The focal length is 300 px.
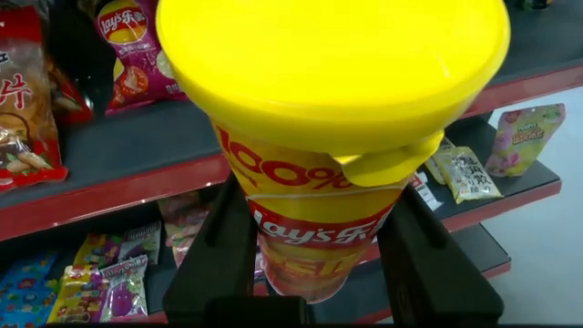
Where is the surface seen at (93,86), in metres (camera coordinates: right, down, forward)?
(-0.370, -0.156, 0.544)

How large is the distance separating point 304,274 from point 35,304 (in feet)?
3.034

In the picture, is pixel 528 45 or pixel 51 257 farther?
pixel 51 257

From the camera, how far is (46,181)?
38.9 centimetres

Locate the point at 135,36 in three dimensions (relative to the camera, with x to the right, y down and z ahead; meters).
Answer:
(-0.245, -0.207, 0.457)

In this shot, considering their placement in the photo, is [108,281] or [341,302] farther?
[341,302]

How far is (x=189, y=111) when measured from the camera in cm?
48.3

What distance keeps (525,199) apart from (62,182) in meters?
1.081

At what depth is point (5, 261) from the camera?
2.593 ft

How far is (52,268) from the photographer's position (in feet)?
2.582

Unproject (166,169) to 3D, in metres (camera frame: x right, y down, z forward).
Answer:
(-0.165, -0.001, 0.385)

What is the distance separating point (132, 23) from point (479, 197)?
0.898m

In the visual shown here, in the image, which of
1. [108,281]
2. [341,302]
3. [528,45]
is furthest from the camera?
[341,302]

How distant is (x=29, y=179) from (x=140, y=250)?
445 mm

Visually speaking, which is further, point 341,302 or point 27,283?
point 341,302

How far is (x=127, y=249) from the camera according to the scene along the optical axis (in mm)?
785

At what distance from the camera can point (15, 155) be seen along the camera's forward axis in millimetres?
374

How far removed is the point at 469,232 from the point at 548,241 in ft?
1.261

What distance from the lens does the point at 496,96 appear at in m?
0.464

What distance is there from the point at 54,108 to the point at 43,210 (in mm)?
199

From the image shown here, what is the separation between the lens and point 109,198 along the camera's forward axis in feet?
1.253

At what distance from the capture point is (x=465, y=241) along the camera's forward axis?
1.229m

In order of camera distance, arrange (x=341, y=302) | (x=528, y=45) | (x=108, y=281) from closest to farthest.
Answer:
(x=528, y=45), (x=108, y=281), (x=341, y=302)
